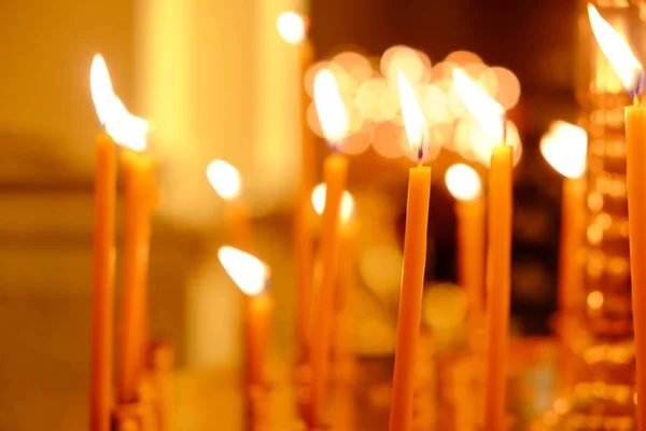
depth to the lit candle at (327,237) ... 0.418 meters.
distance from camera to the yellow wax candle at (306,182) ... 0.501 meters.
